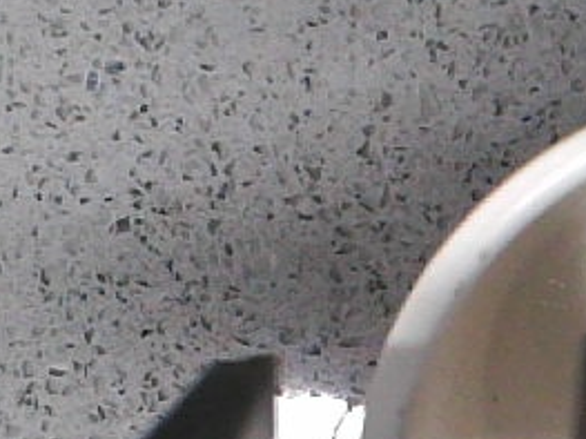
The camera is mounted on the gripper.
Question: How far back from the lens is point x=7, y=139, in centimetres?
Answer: Point x=7, y=139 sits about 21.8 cm away.

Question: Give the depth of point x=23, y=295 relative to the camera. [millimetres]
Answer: Its depth is about 218 mm.

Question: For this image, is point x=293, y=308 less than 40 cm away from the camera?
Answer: yes

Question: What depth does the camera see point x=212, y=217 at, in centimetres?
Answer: Its depth is about 20.9 cm.

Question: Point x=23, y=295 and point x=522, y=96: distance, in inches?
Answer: They're about 4.0 in apart.

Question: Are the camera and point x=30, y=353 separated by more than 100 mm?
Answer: yes

